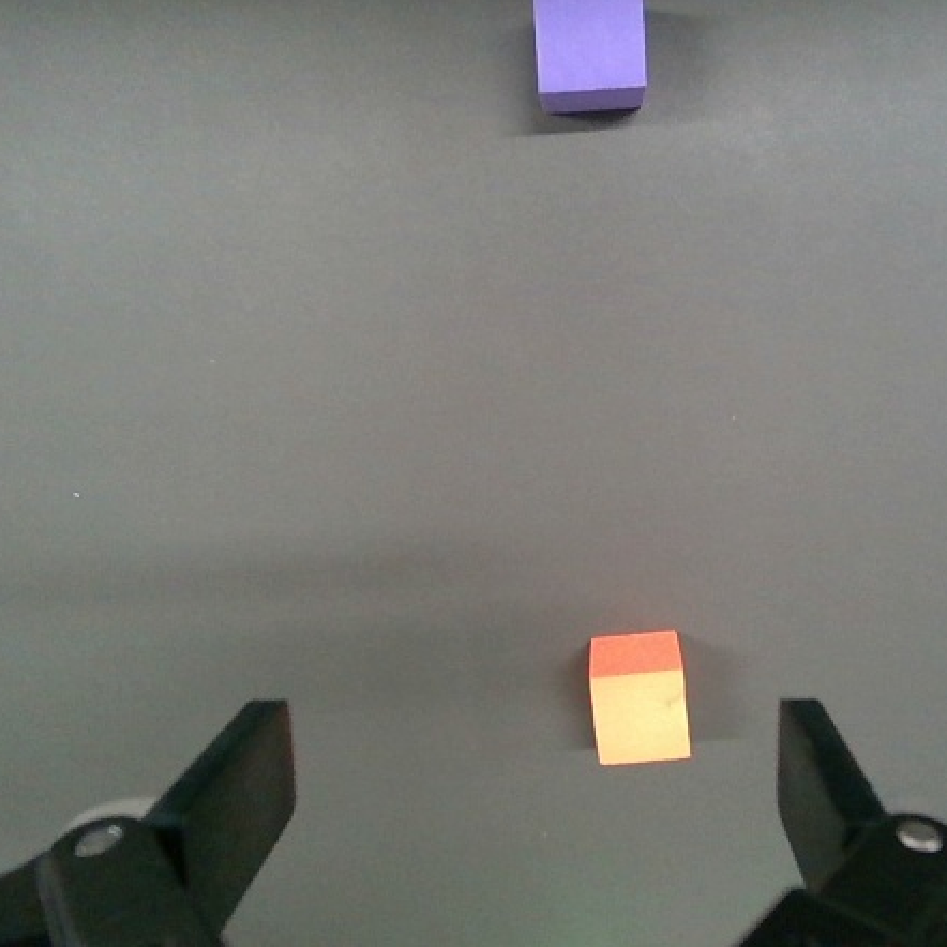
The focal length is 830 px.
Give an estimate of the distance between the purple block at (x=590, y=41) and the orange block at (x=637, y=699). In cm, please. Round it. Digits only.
40
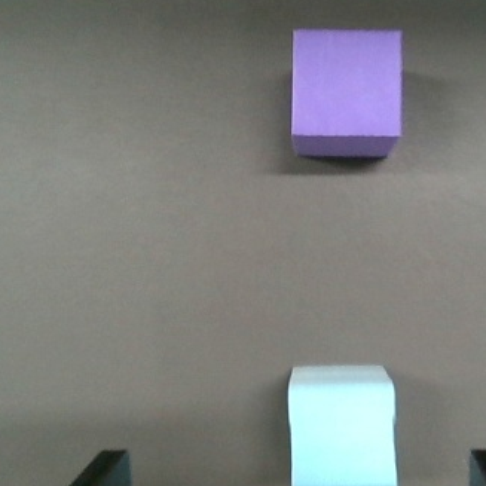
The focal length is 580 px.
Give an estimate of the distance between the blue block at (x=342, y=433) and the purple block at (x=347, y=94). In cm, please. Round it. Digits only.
19
